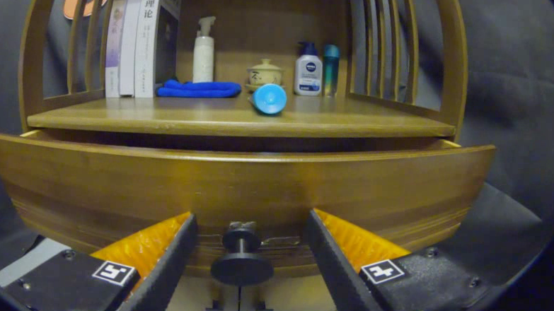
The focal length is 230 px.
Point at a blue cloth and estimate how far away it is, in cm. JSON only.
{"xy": [194, 90], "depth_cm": 38.2}
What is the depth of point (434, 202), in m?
0.155
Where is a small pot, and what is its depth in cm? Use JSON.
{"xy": [263, 74], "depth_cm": 44.8}
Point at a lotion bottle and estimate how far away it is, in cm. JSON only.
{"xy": [204, 49], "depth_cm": 45.6}
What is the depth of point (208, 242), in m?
0.148
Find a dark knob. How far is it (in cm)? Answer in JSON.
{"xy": [241, 268], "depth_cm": 10.3}
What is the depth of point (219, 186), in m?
0.137
